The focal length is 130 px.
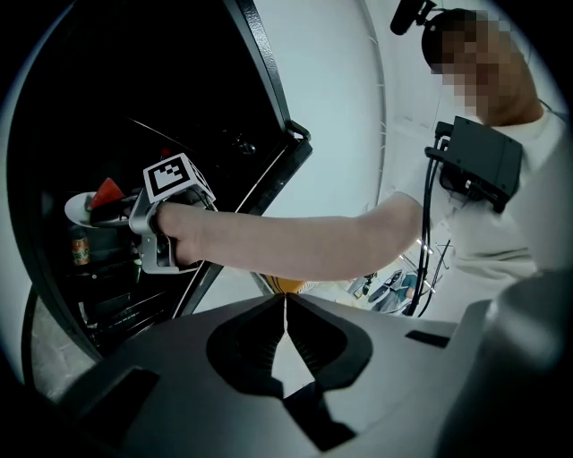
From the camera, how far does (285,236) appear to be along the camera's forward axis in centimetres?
15.6

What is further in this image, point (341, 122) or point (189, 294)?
point (341, 122)

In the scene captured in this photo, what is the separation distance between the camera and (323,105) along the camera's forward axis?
818 mm

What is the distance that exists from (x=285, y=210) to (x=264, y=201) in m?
1.080

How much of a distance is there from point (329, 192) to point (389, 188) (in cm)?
219.5

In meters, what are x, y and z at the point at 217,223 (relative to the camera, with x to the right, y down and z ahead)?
(-0.083, -0.006, 0.150)

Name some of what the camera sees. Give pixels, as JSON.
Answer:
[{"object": "plate", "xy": [80, 207]}]

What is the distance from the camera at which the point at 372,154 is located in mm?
1674

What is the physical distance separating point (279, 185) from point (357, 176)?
198.7 centimetres

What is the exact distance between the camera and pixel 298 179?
120.5 centimetres

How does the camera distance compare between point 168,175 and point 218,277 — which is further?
point 218,277

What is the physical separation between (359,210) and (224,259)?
129.42 inches

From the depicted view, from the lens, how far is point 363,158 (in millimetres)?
1630

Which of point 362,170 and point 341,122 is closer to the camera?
point 341,122

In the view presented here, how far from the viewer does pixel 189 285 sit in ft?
1.107

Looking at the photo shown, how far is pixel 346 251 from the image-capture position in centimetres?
15.7

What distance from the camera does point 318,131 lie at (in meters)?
0.971

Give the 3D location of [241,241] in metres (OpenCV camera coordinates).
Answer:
(-0.052, 0.014, 0.148)
